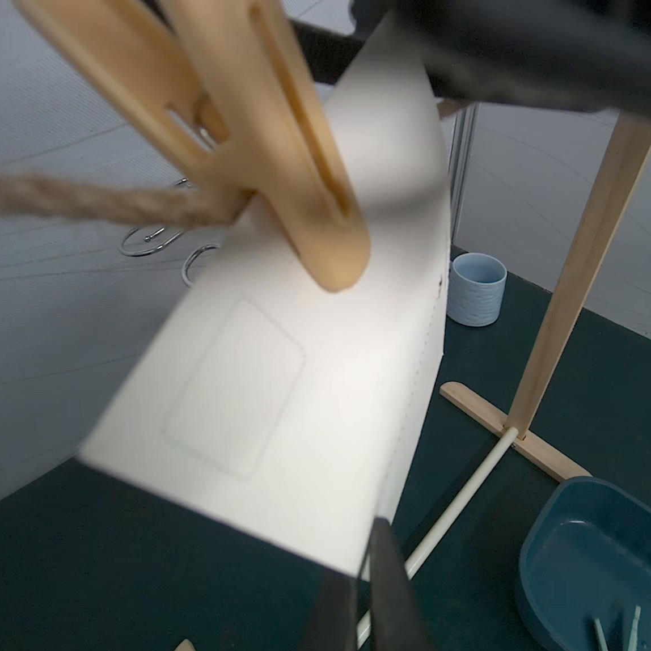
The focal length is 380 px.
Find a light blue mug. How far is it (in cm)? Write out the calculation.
Location: (477, 273)
Opposite edges: (470, 326), (481, 253)
Size in the image = √((481 - 470)² + (326 - 253)²) = 74 px
Real size ≈ 12.5 cm
Distance = focal length · real size / size in the image = 380 · 12.5 / 74 = 64.2 cm
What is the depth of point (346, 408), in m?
0.08
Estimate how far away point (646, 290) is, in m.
0.68
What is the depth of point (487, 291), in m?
0.63
